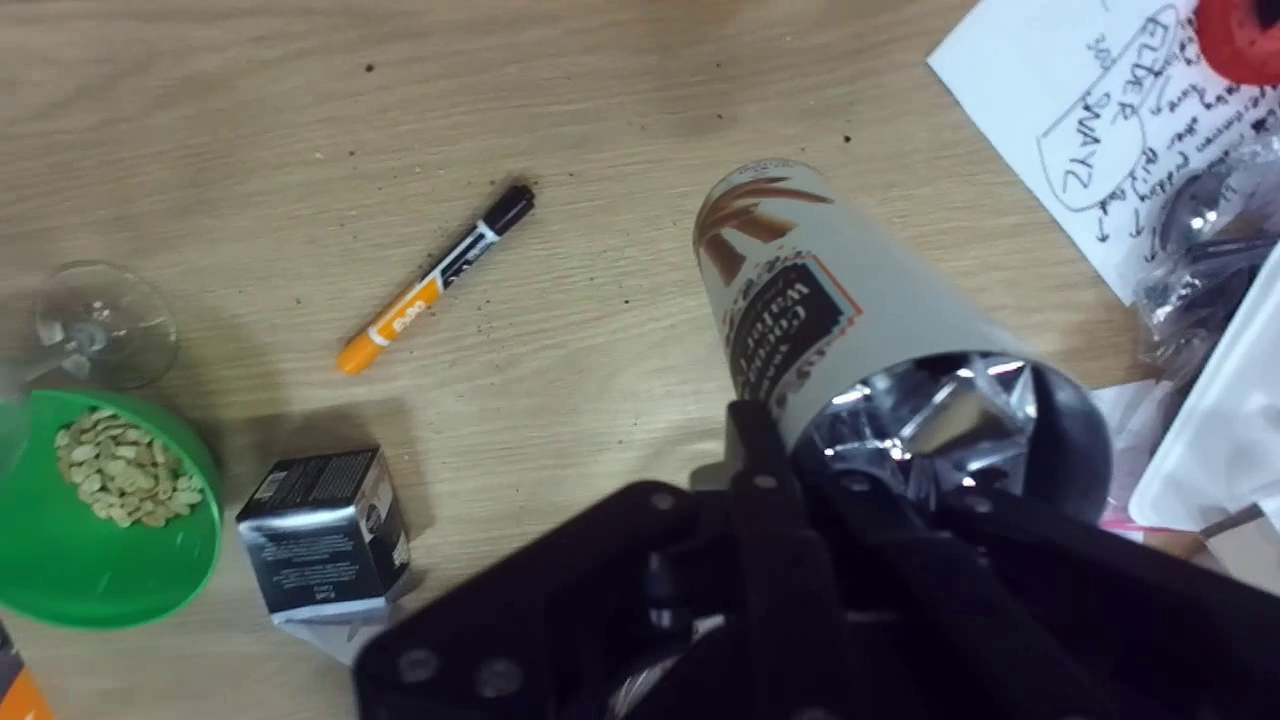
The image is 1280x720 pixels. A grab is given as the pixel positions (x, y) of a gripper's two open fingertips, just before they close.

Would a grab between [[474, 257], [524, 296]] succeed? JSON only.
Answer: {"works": false, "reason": "finger_hits_object"}

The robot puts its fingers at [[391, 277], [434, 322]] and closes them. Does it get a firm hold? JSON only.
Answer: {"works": true}

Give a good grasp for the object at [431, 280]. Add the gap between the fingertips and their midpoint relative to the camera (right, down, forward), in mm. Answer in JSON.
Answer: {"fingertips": [[412, 257], [459, 300]], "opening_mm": 36, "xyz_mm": [-119, -49, 428]}

